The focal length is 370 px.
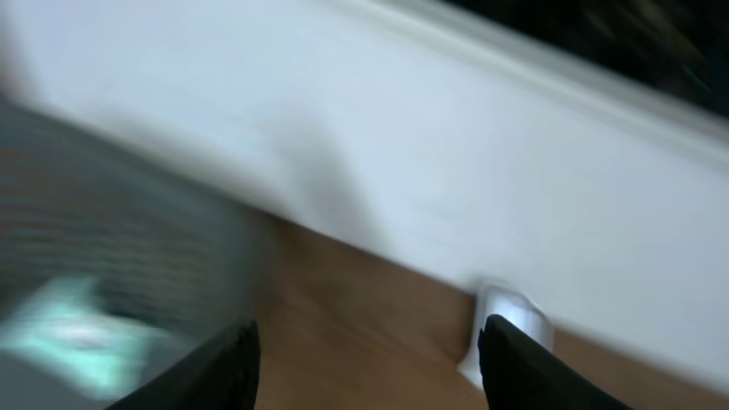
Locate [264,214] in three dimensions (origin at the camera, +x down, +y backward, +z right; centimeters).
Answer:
(1.5, -61.7, -17.1)

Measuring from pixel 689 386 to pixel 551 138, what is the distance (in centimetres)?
57.1

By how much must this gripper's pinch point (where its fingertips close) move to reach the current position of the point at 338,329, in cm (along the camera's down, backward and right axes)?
(14.4, -43.5, -4.0)

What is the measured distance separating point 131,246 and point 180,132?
173mm

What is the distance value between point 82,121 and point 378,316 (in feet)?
1.83

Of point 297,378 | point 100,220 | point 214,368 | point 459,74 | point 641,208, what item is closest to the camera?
point 214,368

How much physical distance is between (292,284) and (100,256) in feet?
0.82

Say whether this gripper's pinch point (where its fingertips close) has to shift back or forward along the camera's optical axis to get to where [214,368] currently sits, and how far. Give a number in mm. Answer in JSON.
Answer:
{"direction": "back", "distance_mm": 23}

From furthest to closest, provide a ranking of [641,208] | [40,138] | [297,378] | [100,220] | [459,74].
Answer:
[40,138] > [100,220] > [297,378] > [641,208] > [459,74]

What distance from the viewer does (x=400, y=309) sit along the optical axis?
0.58m

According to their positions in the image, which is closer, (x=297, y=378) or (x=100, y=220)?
(x=297, y=378)

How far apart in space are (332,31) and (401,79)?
0.280 ft

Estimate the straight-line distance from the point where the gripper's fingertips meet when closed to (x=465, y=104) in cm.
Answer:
34.0

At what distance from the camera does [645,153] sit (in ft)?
1.22

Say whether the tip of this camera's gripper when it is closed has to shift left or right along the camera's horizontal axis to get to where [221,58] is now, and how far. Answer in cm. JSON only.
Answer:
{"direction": "left", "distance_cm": 17.0}

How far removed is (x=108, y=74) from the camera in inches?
19.55

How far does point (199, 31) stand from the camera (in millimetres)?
413

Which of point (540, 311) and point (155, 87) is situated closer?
point (155, 87)

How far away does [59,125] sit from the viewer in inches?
23.06

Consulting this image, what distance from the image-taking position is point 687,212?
0.40m

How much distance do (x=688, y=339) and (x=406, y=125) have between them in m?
0.53

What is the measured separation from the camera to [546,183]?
0.43m

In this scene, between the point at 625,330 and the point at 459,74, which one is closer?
the point at 459,74

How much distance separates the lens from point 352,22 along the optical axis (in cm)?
36.1

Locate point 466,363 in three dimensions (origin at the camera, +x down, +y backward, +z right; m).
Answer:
(0.237, -0.552, 0.148)

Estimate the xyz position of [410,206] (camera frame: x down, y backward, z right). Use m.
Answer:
(0.001, -0.508, 0.059)

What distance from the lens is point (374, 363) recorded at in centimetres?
51.3
